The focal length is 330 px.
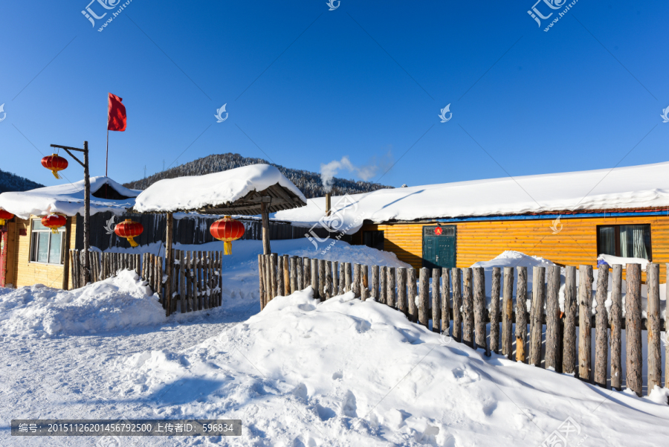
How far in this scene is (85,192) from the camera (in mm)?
9594

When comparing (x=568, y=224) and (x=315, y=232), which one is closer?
(x=568, y=224)

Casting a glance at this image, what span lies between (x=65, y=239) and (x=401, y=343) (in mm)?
13262

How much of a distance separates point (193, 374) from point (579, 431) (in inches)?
153

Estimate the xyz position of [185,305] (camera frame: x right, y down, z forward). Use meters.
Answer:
(-3.77, 2.07, 8.29)

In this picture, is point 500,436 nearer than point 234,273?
Yes

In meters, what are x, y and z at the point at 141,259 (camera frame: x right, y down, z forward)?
(-5.59, 1.03, 9.51)

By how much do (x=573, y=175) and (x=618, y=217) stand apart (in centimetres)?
558

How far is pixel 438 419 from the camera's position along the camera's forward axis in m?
2.92

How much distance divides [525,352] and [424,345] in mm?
1195

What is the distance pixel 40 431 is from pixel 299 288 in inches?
147

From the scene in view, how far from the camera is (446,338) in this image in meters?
4.03

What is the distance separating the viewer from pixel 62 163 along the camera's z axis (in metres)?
9.49

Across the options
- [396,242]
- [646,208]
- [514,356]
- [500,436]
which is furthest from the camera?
[396,242]

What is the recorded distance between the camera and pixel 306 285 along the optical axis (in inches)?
235

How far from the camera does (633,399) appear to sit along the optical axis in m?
3.13

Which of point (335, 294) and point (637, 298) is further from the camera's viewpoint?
point (335, 294)

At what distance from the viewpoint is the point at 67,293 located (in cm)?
813

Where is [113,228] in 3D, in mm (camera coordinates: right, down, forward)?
(-8110, 191, 12023)

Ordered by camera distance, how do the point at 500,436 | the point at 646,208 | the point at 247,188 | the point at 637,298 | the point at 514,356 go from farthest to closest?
1. the point at 646,208
2. the point at 247,188
3. the point at 514,356
4. the point at 637,298
5. the point at 500,436

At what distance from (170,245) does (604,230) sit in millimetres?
13774

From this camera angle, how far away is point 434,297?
426 cm

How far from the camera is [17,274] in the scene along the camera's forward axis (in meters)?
14.0
